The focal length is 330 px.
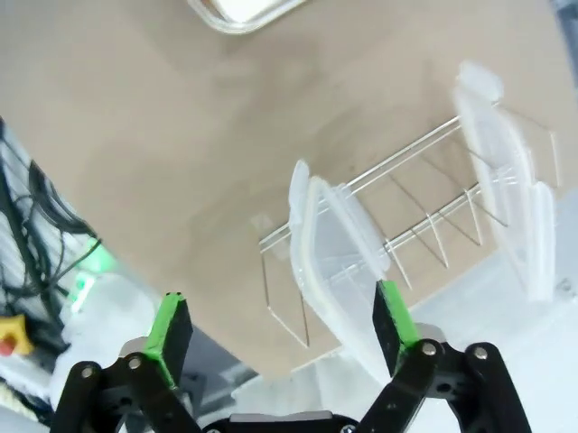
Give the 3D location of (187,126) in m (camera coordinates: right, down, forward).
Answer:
(-0.099, -0.090, 0.290)

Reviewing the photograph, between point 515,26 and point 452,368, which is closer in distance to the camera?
point 452,368

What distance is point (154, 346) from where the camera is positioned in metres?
0.098

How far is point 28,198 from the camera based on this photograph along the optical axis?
586 mm

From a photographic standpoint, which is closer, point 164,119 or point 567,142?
point 164,119

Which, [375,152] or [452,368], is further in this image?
[375,152]

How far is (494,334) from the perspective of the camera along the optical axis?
118.2 cm

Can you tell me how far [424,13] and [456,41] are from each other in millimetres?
45

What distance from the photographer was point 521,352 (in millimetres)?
1025

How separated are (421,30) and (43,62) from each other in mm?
387

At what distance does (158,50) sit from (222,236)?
20.1 cm

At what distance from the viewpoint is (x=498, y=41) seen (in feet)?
0.879

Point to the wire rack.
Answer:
(415, 149)

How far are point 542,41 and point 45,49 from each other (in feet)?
1.830

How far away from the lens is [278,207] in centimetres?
33.6

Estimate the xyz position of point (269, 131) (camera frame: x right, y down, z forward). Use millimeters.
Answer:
(-22, -86, 300)

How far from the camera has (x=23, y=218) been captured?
598 mm

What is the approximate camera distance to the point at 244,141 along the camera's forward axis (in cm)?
30.3
